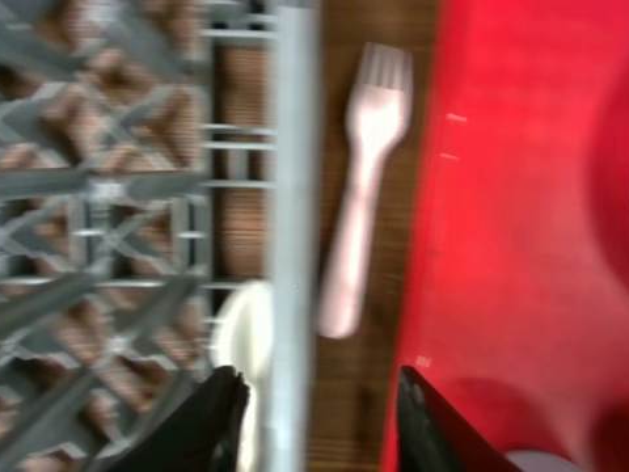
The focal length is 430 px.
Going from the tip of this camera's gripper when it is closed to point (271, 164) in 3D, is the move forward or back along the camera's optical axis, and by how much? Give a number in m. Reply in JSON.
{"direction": "forward", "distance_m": 0.126}

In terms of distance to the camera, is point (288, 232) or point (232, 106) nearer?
point (288, 232)

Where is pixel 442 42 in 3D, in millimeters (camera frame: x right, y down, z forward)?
(66, -99, 216)

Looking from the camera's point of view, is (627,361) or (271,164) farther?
(627,361)

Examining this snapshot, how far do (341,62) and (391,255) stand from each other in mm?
105

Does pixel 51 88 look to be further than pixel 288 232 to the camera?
Yes

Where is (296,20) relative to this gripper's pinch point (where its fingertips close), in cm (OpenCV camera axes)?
(-0.6, -9.7, 2.9)

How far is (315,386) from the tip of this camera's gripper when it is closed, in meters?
0.160

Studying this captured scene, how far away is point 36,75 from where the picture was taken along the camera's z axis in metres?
0.210

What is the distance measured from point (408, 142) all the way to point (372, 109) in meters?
0.025

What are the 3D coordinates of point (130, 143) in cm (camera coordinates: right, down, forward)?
(-9.4, -4.7, 21.8)

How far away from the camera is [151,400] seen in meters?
0.242

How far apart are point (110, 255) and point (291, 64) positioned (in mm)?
146

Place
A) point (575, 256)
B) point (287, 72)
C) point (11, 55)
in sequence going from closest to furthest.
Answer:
point (287, 72), point (11, 55), point (575, 256)

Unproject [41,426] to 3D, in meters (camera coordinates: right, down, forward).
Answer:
(-0.147, 0.103, 0.228)

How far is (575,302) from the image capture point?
0.238 meters

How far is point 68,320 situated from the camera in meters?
0.232

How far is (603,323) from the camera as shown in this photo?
241mm

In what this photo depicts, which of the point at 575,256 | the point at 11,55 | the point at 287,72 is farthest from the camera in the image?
the point at 575,256

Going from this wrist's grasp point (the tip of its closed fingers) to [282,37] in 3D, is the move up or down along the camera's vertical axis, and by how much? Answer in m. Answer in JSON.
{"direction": "up", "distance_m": 0.092}

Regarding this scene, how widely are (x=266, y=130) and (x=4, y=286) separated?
6.13 inches

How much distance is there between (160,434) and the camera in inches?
2.51

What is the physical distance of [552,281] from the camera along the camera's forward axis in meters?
0.236

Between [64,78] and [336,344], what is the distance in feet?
0.647

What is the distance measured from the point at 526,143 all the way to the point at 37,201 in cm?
25.5

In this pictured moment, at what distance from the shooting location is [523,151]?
0.225m

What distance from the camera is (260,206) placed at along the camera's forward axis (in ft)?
0.743
